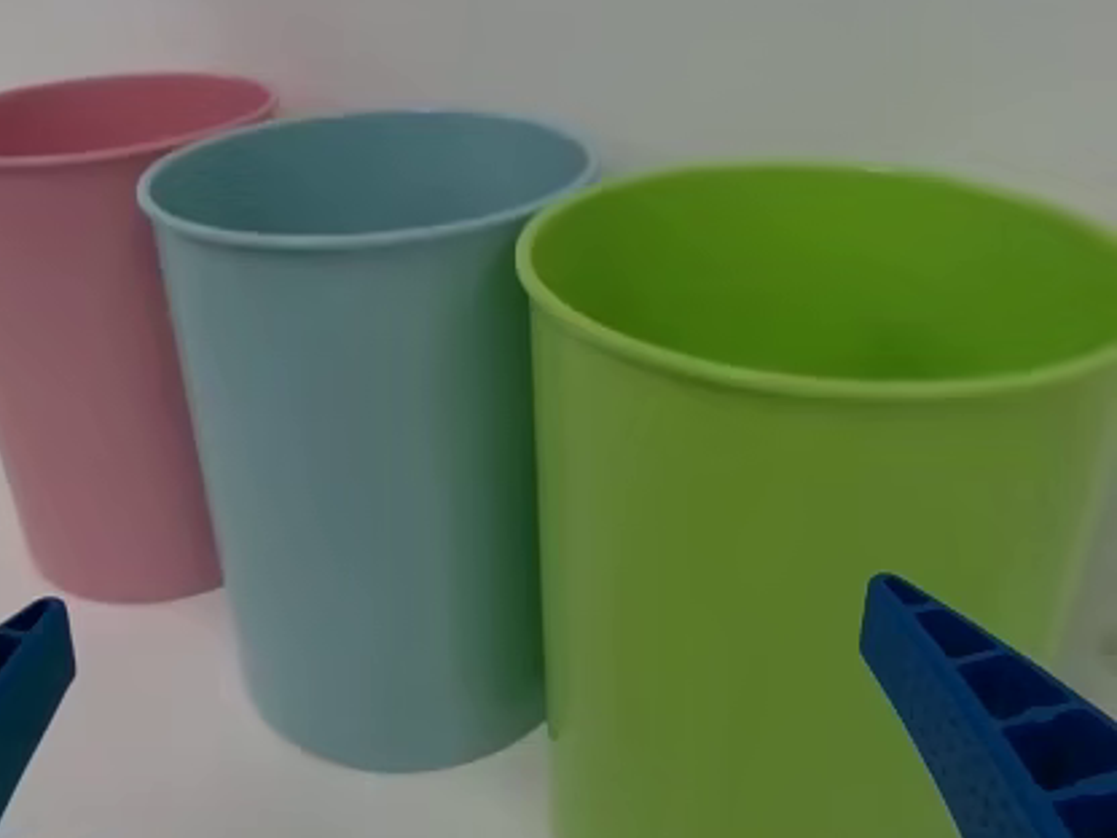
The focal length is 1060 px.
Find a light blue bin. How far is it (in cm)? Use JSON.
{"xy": [353, 345], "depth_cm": 33.0}
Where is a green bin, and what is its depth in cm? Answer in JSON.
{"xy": [726, 423], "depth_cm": 23.2}
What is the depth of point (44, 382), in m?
0.46
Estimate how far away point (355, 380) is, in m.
0.34
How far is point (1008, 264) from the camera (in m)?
0.31
